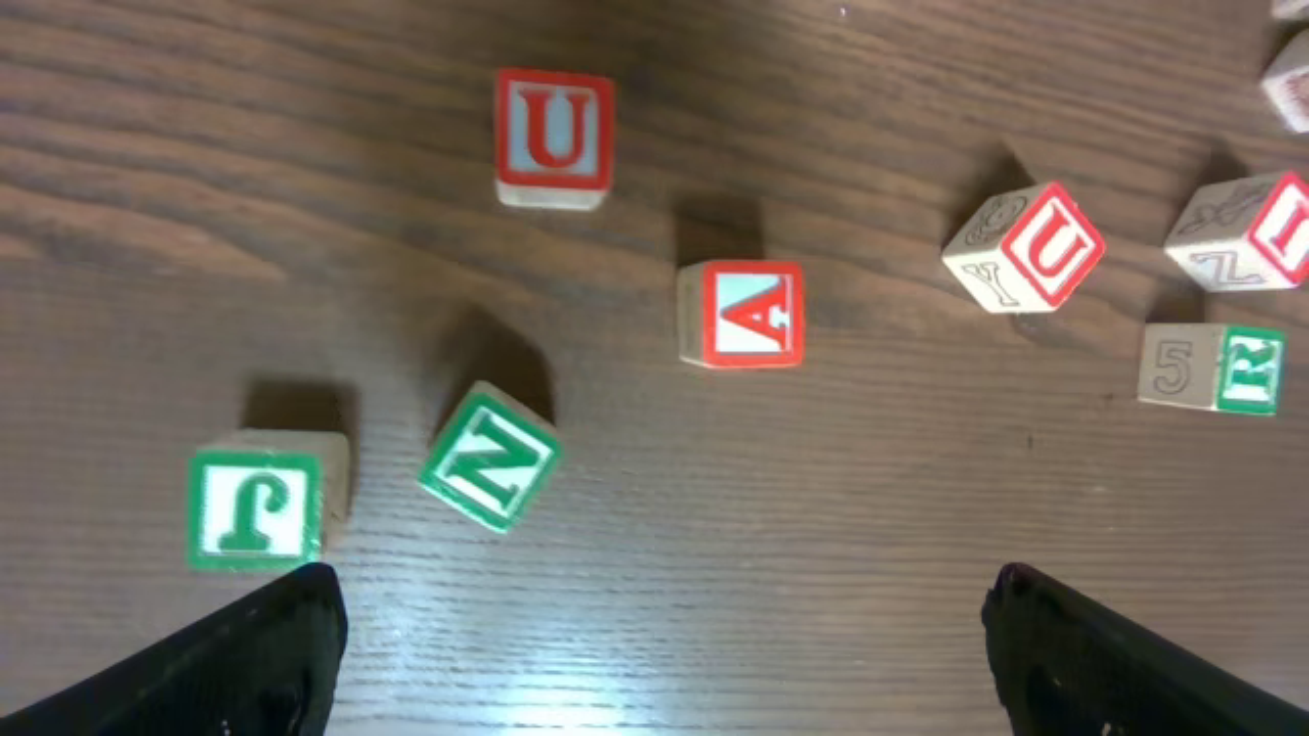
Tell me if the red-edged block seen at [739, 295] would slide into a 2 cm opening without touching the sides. Nope
